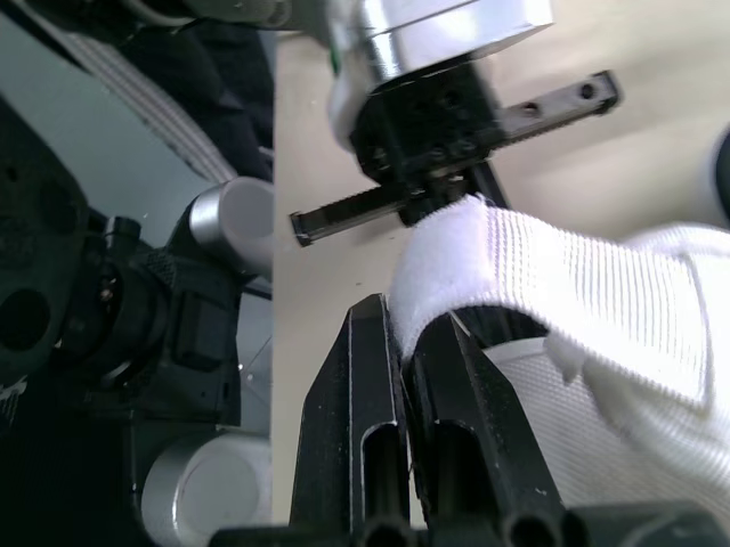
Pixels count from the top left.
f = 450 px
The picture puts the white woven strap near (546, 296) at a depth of 70 mm.
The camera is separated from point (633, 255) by 73 mm.
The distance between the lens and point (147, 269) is 320 mm.
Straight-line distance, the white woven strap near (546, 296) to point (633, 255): 17 mm.
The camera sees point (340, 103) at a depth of 151 mm.
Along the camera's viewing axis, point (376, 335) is 75 mm out.
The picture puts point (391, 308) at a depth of 81 mm.
